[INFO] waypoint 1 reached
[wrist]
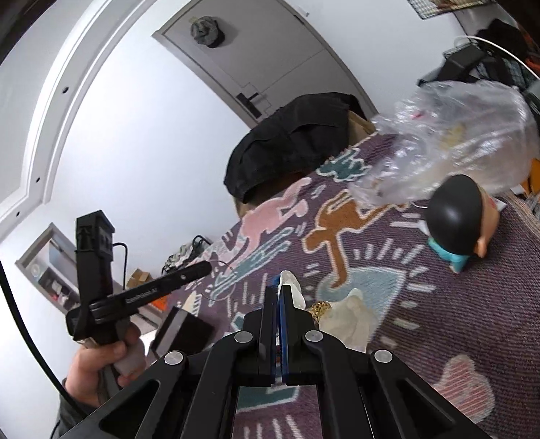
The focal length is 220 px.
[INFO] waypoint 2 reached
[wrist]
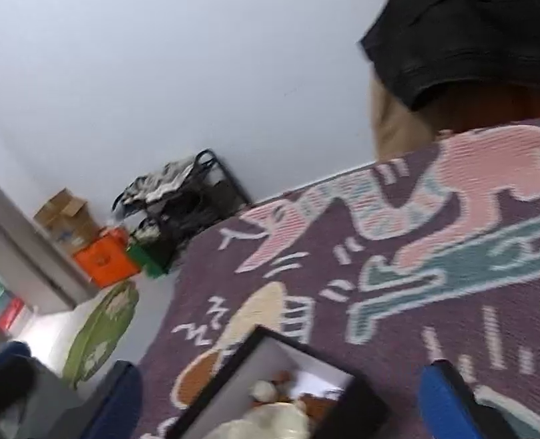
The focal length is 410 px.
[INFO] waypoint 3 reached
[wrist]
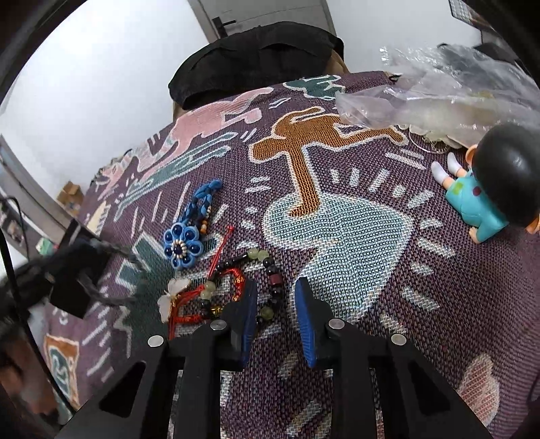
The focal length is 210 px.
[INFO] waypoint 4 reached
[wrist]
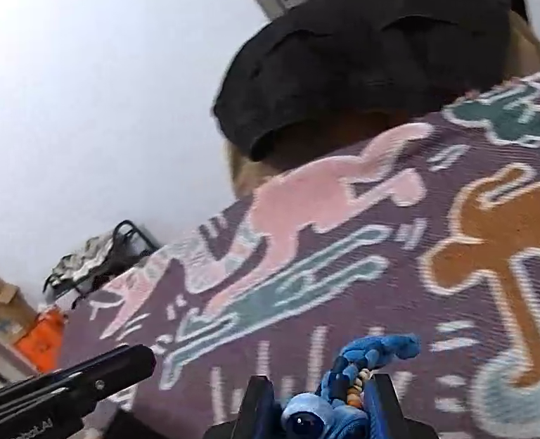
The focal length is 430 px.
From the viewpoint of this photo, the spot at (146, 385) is 0.4 meters away.
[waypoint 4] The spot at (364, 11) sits 0.6 meters from the camera.
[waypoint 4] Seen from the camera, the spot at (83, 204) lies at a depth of 2.0 meters.
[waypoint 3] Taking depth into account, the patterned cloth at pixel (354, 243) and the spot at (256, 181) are 0.1 meters apart.
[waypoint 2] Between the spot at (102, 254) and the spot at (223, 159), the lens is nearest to the spot at (223, 159).
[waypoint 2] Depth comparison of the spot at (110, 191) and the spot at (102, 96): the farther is the spot at (110, 191).
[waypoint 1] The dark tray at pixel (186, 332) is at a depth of 0.3 meters.
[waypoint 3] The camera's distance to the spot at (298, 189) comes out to 0.2 meters.
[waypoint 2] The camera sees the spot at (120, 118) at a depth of 2.0 meters.
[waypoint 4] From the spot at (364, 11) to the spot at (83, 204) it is 1.8 meters.
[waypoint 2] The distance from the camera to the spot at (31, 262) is 2.6 meters.
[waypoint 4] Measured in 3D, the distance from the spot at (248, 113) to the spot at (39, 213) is 1.8 meters.
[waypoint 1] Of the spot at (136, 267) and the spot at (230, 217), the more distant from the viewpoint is the spot at (136, 267).
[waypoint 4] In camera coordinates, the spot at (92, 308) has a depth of 0.6 meters.
